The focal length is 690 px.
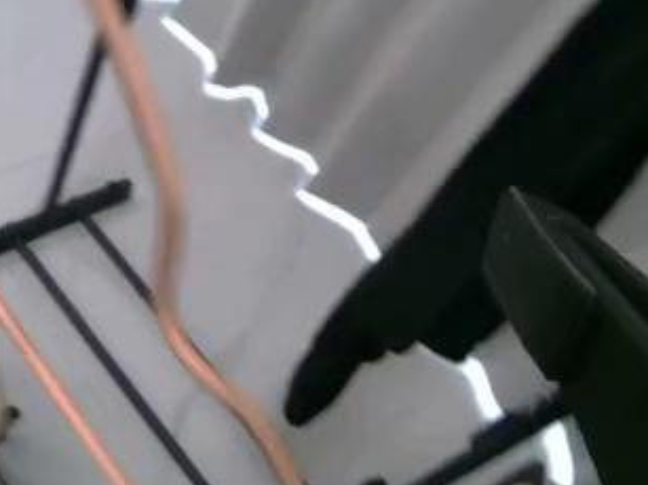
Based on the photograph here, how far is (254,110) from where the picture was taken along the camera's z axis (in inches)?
58.36

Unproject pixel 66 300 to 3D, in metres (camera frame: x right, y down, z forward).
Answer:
(-0.448, 0.102, 1.128)

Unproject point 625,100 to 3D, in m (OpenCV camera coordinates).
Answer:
(0.219, -0.107, 0.553)

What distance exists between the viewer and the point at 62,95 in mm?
1383

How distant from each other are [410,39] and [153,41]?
0.687m

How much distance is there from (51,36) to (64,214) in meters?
0.528

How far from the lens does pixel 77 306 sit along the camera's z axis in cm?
113.2

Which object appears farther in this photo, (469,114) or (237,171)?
(237,171)

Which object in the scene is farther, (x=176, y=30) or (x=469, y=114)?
(x=176, y=30)

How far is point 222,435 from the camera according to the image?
113.6 centimetres

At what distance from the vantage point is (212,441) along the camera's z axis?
112.1 centimetres

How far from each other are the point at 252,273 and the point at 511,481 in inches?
29.40

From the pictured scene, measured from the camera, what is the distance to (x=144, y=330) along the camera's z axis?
118.2 centimetres

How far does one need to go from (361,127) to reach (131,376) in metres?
0.613

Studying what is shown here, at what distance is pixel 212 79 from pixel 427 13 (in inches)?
22.67

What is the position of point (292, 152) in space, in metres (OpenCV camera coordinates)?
(-0.072, -0.189, 1.435)

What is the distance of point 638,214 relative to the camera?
1.042 metres

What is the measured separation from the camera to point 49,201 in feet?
3.702

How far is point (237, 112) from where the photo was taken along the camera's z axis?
1551 millimetres

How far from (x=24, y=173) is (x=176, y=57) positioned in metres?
0.502
